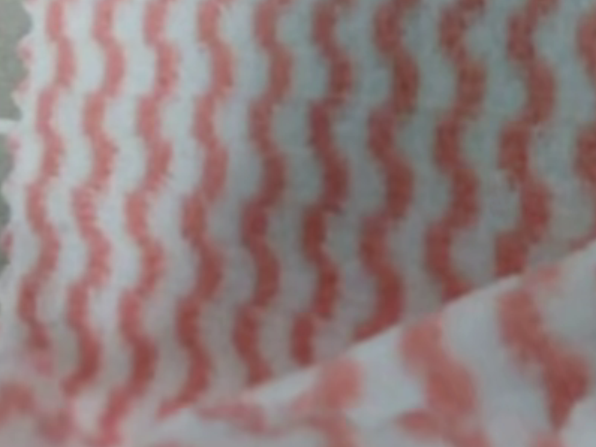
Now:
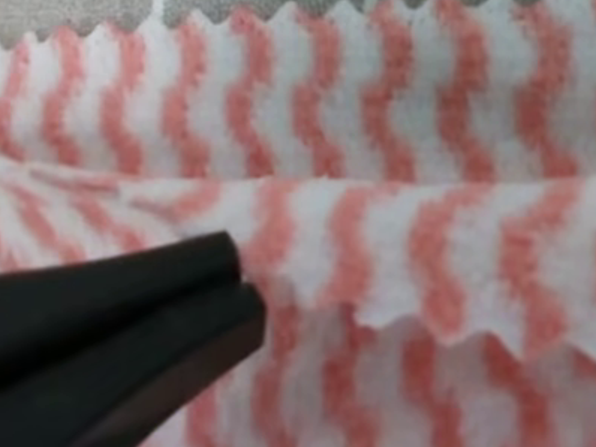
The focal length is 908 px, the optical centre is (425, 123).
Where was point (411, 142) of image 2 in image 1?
out of view
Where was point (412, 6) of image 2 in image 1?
out of view
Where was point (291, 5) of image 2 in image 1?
out of view
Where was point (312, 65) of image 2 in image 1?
out of view
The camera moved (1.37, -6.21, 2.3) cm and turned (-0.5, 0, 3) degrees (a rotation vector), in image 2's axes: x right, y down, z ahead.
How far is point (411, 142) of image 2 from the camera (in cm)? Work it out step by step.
Same point in image 1: out of view, so can't triangulate
Estimated depth ≈ 16.5 cm
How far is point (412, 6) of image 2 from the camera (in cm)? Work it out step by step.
Same point in image 1: out of view, so can't triangulate
Estimated depth ≈ 16.9 cm
